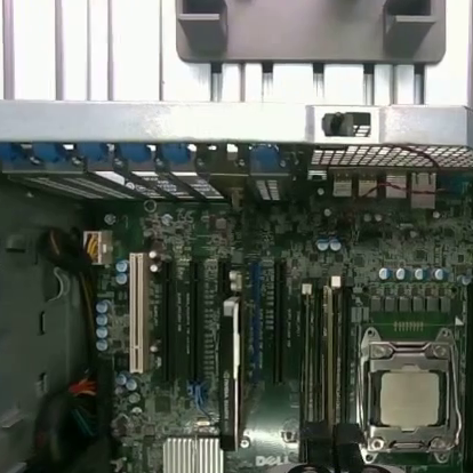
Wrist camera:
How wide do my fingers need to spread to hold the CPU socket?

7.4 cm

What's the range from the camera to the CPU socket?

33.2 cm

